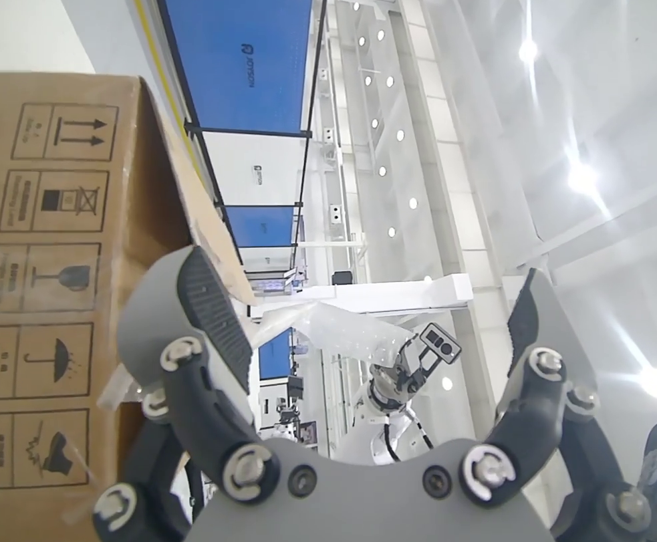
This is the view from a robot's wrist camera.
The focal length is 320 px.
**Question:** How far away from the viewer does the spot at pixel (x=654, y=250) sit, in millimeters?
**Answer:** I'd say 3033 millimeters.

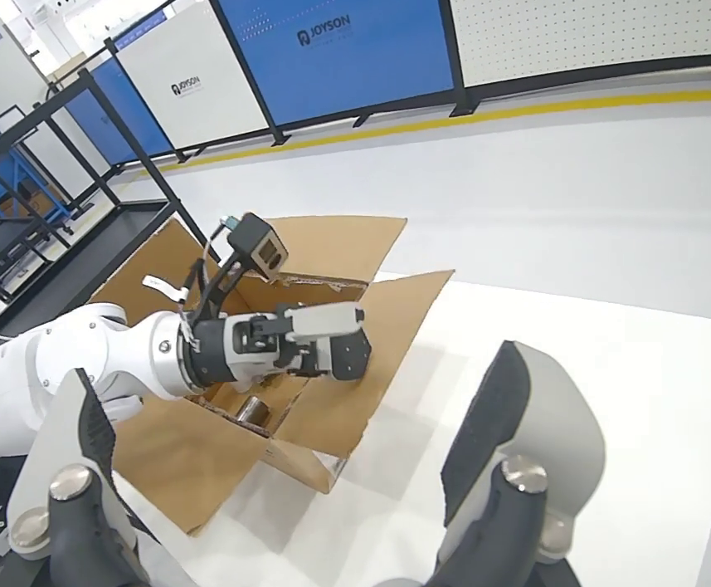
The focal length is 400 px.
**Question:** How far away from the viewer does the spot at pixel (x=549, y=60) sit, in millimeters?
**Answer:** I'd say 2138 millimeters.

